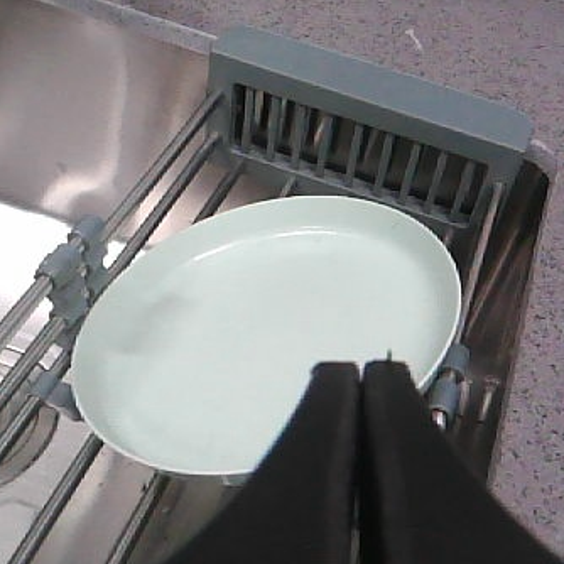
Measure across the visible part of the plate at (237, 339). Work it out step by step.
Real size ≈ 18.3 cm
Endpoints: (83, 415), (440, 242)
Size in pixels = √((440 - 83)² + (415 - 242)²) = 397 px
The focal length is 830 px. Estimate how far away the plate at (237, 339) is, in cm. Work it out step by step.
Depth = focal length × real size / size in pixels = 830 × 18.3 / 397 = 38.3 cm
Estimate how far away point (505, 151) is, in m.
0.472
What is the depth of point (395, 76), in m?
0.501
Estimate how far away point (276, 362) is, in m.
0.398
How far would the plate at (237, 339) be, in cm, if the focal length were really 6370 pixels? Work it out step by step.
Depth = focal length × real size / size in pixels = 6370 × 18.3 / 397 = 293.6 cm
